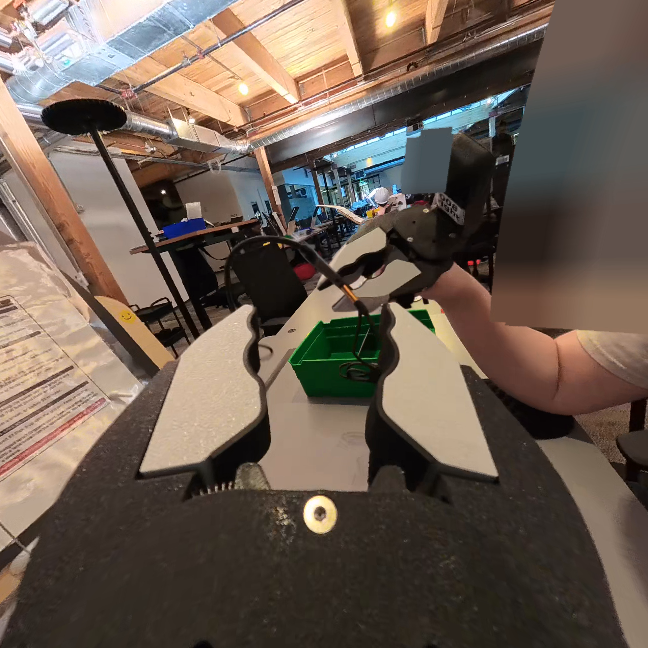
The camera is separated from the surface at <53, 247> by 3701 mm.
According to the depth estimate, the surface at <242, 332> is 104 mm from the camera.
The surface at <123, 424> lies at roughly 69 mm from the camera.
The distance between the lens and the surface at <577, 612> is 42 mm.
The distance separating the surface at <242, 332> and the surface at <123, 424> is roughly 46 mm.
